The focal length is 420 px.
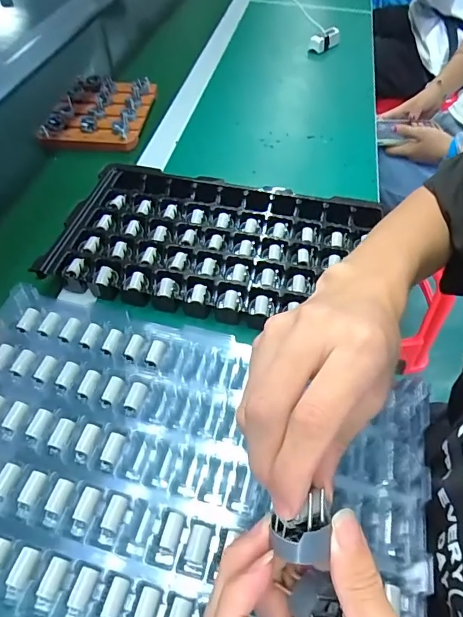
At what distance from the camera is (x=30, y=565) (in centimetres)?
25.8

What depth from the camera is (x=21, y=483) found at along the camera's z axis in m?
0.29

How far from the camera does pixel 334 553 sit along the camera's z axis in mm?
184

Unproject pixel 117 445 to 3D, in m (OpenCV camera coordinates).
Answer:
(-0.082, 0.100, 0.307)

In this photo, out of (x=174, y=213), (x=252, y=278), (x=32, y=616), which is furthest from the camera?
(x=174, y=213)

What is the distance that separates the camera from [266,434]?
181 millimetres

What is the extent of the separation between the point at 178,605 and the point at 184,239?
338 mm

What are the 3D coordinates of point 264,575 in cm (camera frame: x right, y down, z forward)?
(1.3, 11.0, 17.4)

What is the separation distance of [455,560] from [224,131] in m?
0.62

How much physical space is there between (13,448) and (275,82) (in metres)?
0.77

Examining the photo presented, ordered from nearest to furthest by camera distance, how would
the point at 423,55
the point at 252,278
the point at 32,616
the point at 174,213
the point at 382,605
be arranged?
the point at 382,605 → the point at 32,616 → the point at 252,278 → the point at 174,213 → the point at 423,55

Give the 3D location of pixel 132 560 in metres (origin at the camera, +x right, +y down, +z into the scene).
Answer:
(-0.062, 0.158, 0.265)

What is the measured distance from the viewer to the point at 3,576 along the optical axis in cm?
25.4

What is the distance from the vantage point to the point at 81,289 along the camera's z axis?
445 millimetres

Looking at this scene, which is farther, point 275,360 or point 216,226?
point 216,226

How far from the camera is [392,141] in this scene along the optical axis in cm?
75.8

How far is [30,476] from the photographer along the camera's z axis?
0.29m

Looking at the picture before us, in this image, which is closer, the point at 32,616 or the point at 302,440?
the point at 302,440

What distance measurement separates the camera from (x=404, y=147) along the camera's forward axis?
30.07 inches

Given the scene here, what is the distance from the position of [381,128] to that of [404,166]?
0.09 meters

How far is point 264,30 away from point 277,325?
976 mm

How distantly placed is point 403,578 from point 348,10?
1169 millimetres

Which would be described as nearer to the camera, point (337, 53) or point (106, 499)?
point (106, 499)
